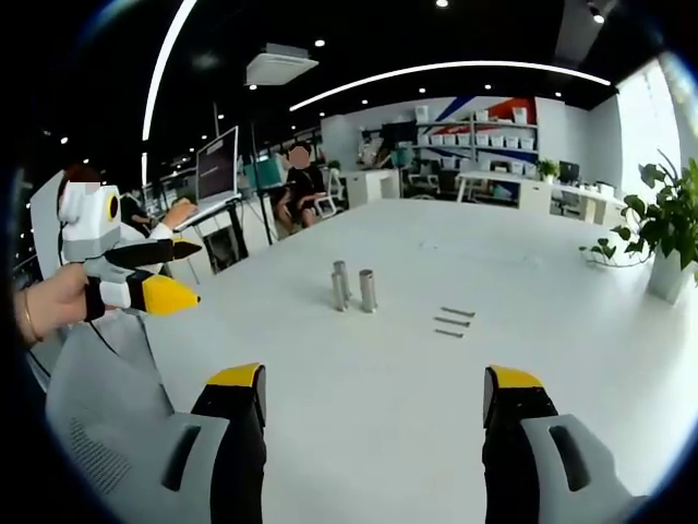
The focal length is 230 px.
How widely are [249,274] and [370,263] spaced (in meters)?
0.29

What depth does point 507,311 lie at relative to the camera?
0.30 m

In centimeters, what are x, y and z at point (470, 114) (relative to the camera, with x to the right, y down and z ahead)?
(244.8, -347.8, 402.5)

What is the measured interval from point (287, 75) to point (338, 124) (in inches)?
118.23

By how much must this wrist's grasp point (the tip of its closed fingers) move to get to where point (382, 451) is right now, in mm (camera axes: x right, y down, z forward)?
(13, 100, 29)

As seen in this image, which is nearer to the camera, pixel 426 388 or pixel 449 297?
pixel 426 388

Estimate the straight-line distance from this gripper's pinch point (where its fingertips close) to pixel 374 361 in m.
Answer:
0.14

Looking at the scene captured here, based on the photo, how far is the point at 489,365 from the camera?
0.22 meters

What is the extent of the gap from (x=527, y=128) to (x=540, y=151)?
568mm

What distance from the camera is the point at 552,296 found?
30.5 cm

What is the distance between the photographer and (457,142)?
14.101 ft

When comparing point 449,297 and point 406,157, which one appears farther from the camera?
point 406,157

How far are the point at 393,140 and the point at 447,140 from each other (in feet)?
5.61

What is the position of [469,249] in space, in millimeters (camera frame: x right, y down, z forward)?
(254, -41, 513)

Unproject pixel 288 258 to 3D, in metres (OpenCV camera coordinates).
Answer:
(-0.194, -0.022, 0.578)

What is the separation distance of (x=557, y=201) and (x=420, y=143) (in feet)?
10.92

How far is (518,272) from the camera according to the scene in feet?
1.28

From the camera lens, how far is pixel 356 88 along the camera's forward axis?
14.133ft

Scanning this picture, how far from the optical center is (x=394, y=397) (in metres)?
0.21

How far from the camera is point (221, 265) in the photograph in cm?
220.4

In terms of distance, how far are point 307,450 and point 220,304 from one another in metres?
0.35

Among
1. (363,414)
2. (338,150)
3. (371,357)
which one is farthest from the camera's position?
(338,150)

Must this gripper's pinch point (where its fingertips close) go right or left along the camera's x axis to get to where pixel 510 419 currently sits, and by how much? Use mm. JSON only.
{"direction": "right", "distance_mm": 70}

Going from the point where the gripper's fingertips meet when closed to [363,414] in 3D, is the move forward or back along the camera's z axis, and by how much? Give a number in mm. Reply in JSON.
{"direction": "forward", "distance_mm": 68}

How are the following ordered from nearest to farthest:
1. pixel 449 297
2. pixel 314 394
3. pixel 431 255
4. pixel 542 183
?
pixel 314 394
pixel 449 297
pixel 431 255
pixel 542 183

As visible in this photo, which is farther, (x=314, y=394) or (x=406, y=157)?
(x=406, y=157)

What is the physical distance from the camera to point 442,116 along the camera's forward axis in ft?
14.43
